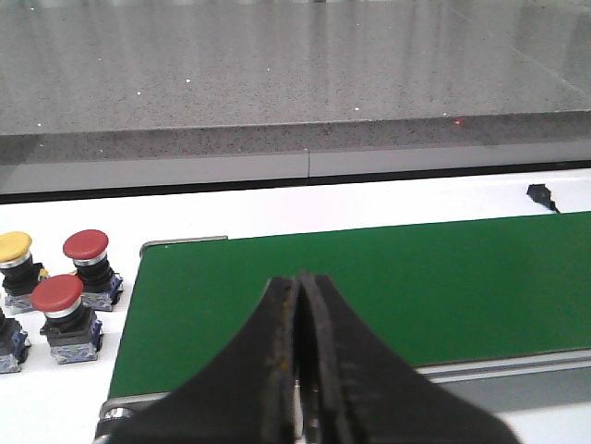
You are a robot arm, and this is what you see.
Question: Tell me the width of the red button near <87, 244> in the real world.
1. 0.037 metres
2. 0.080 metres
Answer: 1

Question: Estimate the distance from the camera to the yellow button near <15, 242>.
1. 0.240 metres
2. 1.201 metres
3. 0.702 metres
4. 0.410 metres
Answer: 4

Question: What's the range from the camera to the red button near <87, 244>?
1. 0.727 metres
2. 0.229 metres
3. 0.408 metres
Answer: 3

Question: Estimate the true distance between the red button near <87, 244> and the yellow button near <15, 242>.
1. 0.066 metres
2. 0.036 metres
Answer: 1

